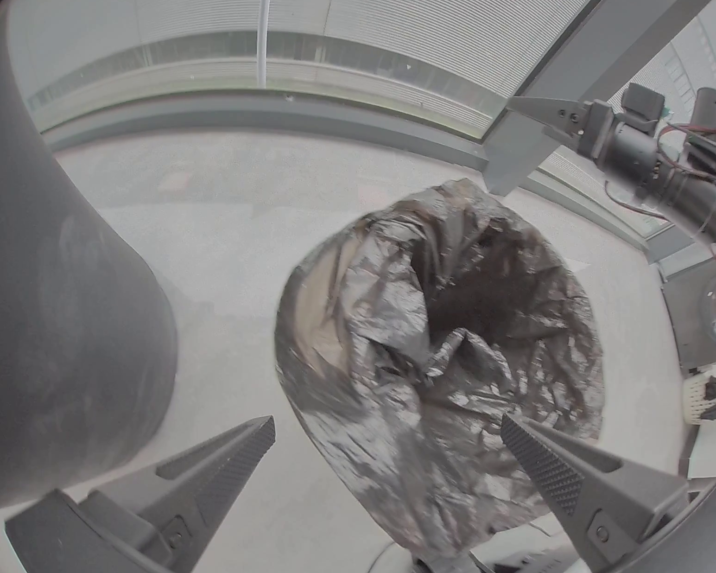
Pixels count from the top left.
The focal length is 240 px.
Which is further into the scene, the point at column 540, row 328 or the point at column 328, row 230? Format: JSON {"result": "point at column 328, row 230"}
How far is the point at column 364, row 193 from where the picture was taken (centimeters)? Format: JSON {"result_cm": 39.3}
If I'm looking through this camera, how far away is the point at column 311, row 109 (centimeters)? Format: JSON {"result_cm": 39.7}
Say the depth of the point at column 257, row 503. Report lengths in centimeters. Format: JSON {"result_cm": 24.1}
